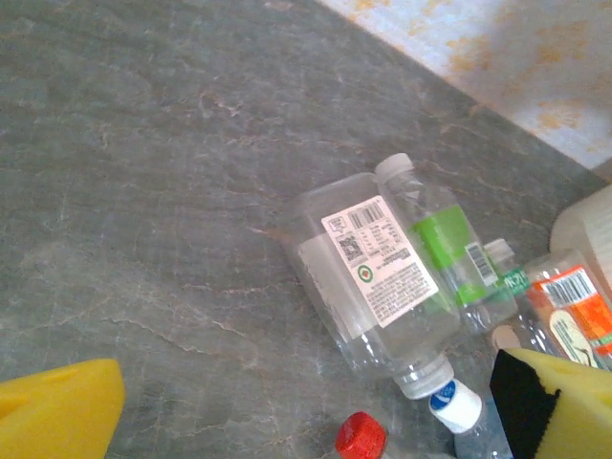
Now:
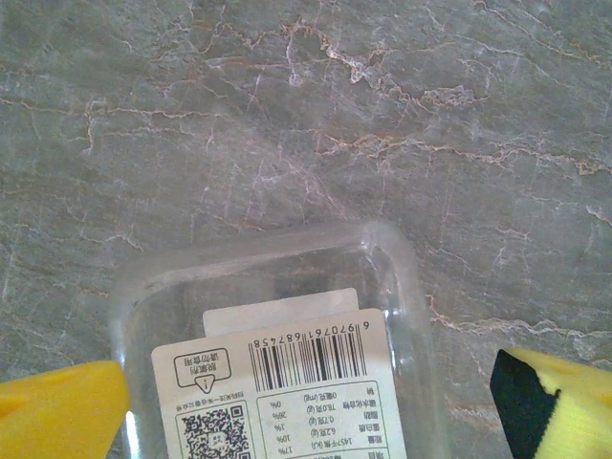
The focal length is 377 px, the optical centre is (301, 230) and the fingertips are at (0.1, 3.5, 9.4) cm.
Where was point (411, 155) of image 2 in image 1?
[265, 143]
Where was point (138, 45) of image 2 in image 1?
[124, 101]
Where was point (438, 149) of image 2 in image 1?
[275, 140]
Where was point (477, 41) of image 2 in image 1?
[281, 101]
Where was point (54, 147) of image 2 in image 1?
[84, 145]
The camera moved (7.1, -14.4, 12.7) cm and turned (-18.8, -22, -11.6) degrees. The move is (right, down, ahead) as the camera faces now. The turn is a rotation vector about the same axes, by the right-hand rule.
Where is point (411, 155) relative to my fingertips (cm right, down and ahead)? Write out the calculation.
Match in image 1: (265, 143)
Lens distortion: small
Corrected for the turn = (265, 143) rotated by (18.8, 22, 11.6) degrees = (457, -4)
Parallax in y = -4 − 155 = -159 px
Pixels from centre = -4 − 230 = -234 px
Depth = (focal length × move down − pixels from centre × move ahead) / parallax = (377 × (-14.4) − (-234) × 12.7) / (-159) = (-5428.8 − (-2971.8)) / (-159) = -2457 / (-159) = 15.5 cm
Right of the camera = (x − centre x) × depth / focal length = (411 − 301) × 15.5 / 377 = 4.5 cm
Down from the camera = (y − centre y) × depth / focal length = (155 − 230) × 15.5 / 377 = -3.1 cm
Offset = (right, down, depth) − fingertips = (4.5, -3.1, 15.5) − (0.1, 3.5, 9.4) = (4.4, -6.6, 6.1) cm
Is that point where the fingertips would close? no
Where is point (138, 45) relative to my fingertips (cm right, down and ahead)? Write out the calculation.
Match in image 1: (124, 101)
Lens distortion: small
Corrected for the turn = (124, 101) rotated by (18.8, 22, 11.6) degrees = (308, -64)
Parallax in x = 308 − 138 = 170 px
Pixels from centre = 308 − 301 = 7 px
Depth = (focal length × move right − pixels from centre × move ahead) / parallax = (377 × 7.1 − 7 × 12.7) / 170 = (2676.7 − 88.9) / 170 = 2587.8 / 170 = 15.2 cm
Right of the camera = (x − centre x) × depth / focal length = (138 − 301) × 15.2 / 377 = -6.6 cm
Down from the camera = (y − centre y) × depth / focal length = (45 − 230) × 15.2 / 377 = -7.5 cm
Offset = (right, down, depth) − fingertips = (-6.6, -7.5, 15.2) − (0.1, 3.5, 9.4) = (-6.7, -11.0, 5.8) cm
Is that point where the fingertips would close? no
